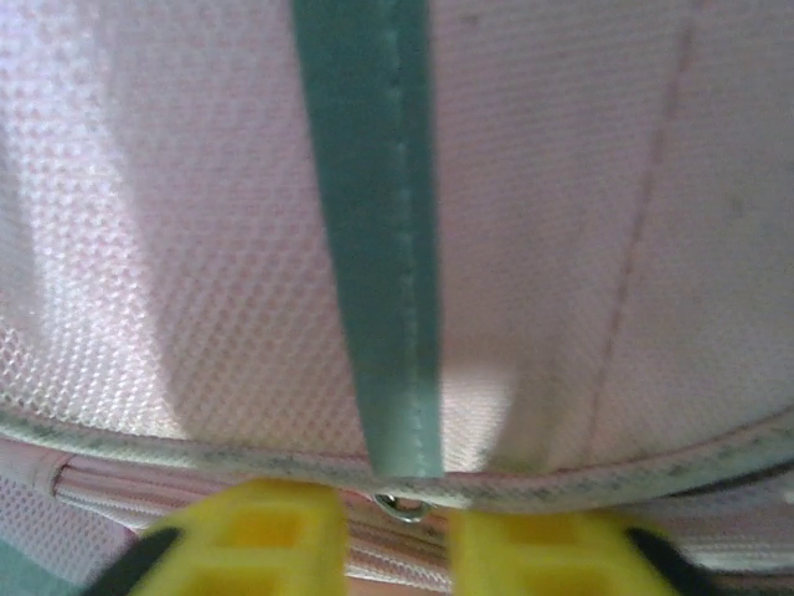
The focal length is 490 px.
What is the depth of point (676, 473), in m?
0.068
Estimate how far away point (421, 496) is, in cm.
7.4
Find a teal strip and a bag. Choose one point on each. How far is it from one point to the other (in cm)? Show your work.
Teal strip: pixel (374, 248), depth ≈ 6.0 cm
Bag: pixel (187, 224), depth ≈ 6.2 cm
Gap in the image plane ≈ 2.4 cm
Depth gap = 6.2 - 6.0 = 0.2 cm
Straight-line distance = √(gap in the image plane² + depth gap²) = √(2.4² + 0.2²) = 2.4 cm
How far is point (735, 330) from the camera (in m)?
0.063
